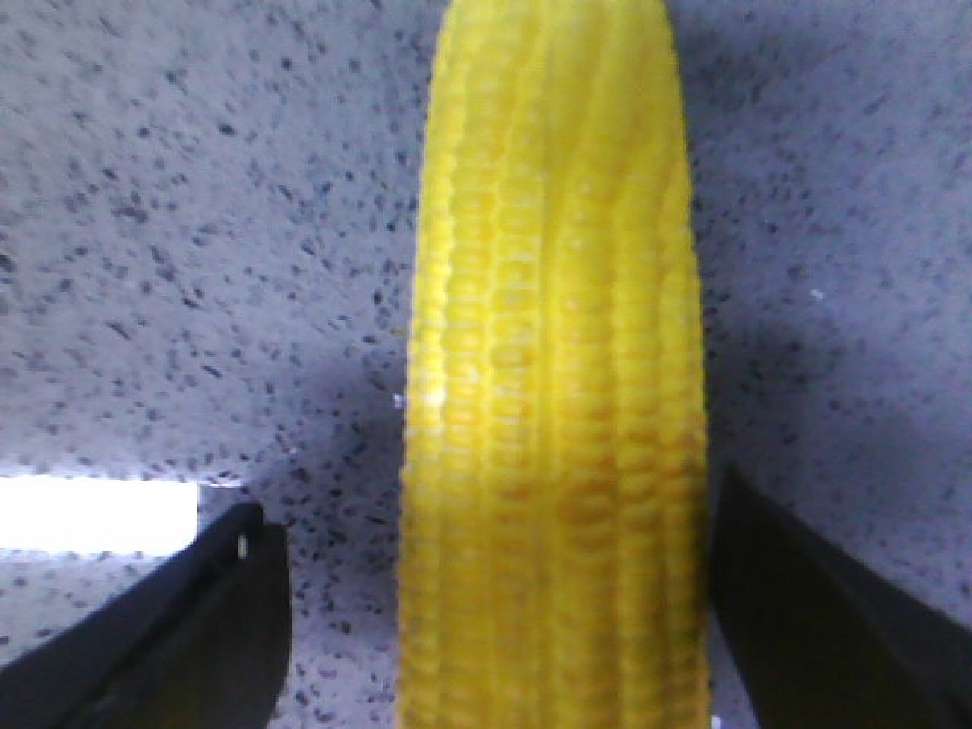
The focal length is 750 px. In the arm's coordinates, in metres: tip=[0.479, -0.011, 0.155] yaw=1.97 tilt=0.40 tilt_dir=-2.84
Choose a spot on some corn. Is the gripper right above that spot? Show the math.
Corn: at (552, 599)
Spot straight below the gripper: (500, 552)
Offset right in the image ≈ 0.007 m
Offset up in the image ≈ -0.004 m
Image right, in the arm's axes = (cos(yaw), sin(yaw)) = (cos(1.97), sin(1.97)) = (-0.389, 0.921)
Image up, in the arm's axes = (-sin(yaw), cos(yaw)) = (-0.921, -0.389)
Move = offset right · image right + offset up · image up = 0.007 · (-0.389, 0.921) + (-0.004) · (-0.921, -0.389) = (0.001, 0.008) m
Goal = tip + move = (0.479, -0.011) + (0.001, 0.008) = (0.480, -0.003) m
Length of the move = √(0.001² + 0.008²) = 0.008 m
Lined up (within 0.02 m)? 0.008 < 0.02, so yes
